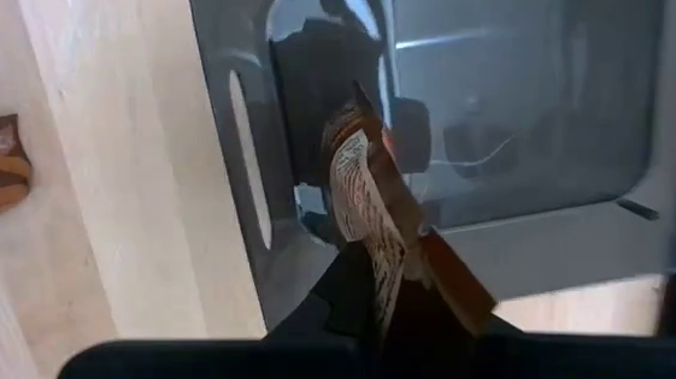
- distance camera point <538, 256>
Measure in cm.
- 20.7 cm
- camera distance: point <370, 19> less than point <593, 298>?
- Yes
- Which one's further back, point <619, 208> or point <13, 104>?
- Point <619, 208>
- i need the depth for point <48, 167>
Measure in cm.
- 17.3 cm
- Can you tell if point <645, 112> is more than 29 cm away from the camera?
- No
- How far is it from point <645, 112> over to point <13, 104> in cm?
- 28.8 cm
